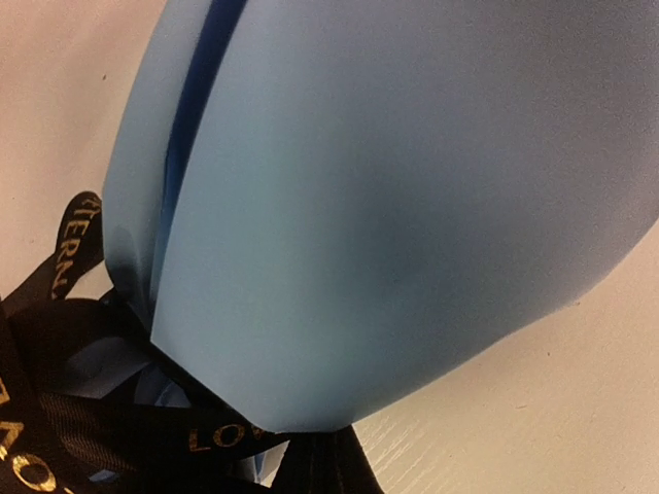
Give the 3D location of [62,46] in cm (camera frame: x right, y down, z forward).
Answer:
(-19.5, -15.1, 18.7)

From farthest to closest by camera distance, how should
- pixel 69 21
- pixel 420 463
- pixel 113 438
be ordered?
pixel 69 21, pixel 420 463, pixel 113 438

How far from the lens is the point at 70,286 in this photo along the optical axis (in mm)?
95

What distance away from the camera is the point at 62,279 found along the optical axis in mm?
94

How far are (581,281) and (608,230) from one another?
0.088 feet

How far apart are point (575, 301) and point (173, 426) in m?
0.158

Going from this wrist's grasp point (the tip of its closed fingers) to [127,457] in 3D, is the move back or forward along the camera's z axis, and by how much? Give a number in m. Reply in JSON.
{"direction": "back", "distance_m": 0.023}

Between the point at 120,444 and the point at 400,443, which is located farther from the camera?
the point at 400,443

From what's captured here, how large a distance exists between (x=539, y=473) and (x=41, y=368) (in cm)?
20.3

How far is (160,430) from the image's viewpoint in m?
0.080

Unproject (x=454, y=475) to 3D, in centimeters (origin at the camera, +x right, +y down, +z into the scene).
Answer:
(6.2, 10.6, 13.4)

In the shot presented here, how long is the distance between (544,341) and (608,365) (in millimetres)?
40

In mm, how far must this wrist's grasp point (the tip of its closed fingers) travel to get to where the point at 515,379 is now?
89

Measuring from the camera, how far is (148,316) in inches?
4.18

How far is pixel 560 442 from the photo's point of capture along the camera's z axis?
12.4cm

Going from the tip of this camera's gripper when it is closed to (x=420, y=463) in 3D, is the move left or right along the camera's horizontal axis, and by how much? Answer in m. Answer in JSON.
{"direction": "right", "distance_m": 0.043}

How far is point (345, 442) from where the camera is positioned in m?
0.079

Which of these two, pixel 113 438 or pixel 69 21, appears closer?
pixel 113 438

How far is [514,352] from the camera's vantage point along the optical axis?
13.1 centimetres

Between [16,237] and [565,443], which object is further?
[16,237]

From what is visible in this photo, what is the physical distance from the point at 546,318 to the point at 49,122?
1.020ft

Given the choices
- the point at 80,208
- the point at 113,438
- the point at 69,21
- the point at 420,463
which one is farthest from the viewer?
the point at 69,21

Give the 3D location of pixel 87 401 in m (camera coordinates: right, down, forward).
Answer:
(-0.060, 0.039, 0.071)

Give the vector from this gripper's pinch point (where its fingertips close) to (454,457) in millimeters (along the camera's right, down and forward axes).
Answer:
(58, 44, 40)

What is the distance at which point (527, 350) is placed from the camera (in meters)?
0.129

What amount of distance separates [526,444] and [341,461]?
0.112 meters

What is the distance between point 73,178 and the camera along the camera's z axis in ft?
0.581
